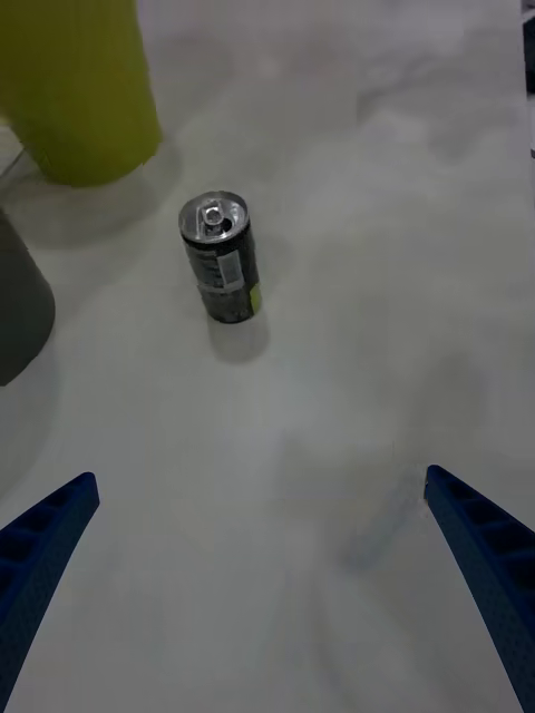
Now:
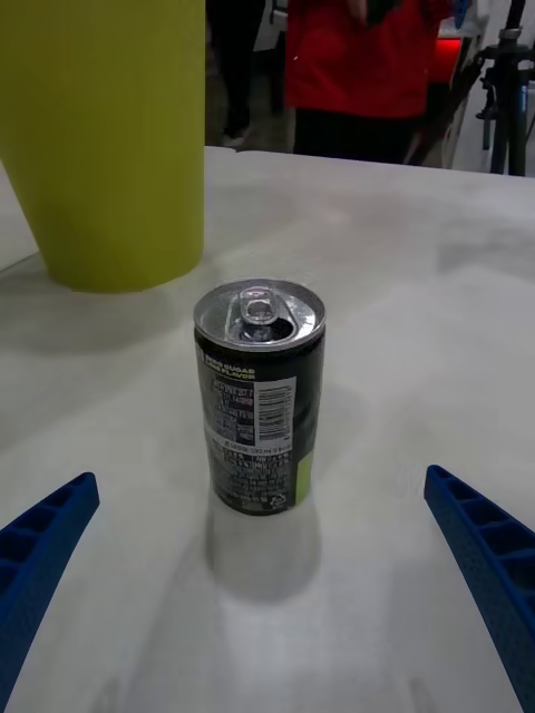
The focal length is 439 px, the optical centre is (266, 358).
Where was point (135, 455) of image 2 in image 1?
[157, 302]
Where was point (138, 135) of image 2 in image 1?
[90, 55]
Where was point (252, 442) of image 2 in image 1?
[222, 286]
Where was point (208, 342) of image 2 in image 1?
[189, 240]
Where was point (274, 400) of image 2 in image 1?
[229, 263]
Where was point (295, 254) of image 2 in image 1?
[236, 120]
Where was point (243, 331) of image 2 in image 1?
[206, 229]
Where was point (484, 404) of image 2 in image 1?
[370, 234]
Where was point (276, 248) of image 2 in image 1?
[220, 116]
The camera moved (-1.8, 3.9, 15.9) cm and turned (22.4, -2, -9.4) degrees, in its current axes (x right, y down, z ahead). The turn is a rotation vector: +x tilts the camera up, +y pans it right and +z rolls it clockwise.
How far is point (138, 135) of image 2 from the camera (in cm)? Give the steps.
Same point in image 1: (90, 55)
Lens distortion: small
Corrected for the turn = (90, 55) rotated by (-22.4, 2, 9.4) degrees = (165, 246)
Shift in y = 246 - 135 = 111 px
Pixels from centre = 246 - 358 = -112 px
Depth = (focal length * move down - pixels from centre * move ahead) / shift = (439 * 3.9 - (-112) * 15.9) / 111 = (1712.1 - (-1780.8)) / 111 = 3492.9 / 111 = 31.5 cm
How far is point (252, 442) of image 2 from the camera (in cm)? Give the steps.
Same point in image 1: (222, 286)
Lens distortion: small
Corrected for the turn = (222, 286) rotated by (-22.4, 2, 9.4) degrees = (235, 454)
Shift in x = 235 - 252 = -17 px
Pixels from centre = 235 - 266 = -31 px
Depth = (focal length * move right - pixels from centre * move ahead) / shift = (439 * (-1.8) - (-31) * 15.9) / (-17) = (-790.2 - (-492.9)) / (-17) = -297.3 / (-17) = 17.5 cm
